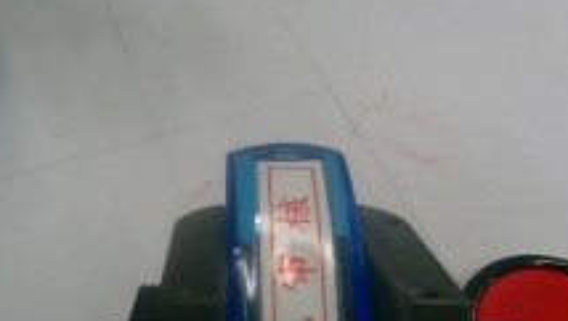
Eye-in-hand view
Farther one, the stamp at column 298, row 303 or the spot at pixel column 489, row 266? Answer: the spot at pixel column 489, row 266
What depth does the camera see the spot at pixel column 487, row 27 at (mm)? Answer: 345 mm
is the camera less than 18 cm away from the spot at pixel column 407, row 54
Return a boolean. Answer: false
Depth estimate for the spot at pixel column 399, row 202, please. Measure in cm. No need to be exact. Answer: 26 cm
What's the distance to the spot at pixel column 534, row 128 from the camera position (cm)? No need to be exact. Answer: 29 cm
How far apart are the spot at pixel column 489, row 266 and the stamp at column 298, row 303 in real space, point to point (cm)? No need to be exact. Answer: 17 cm
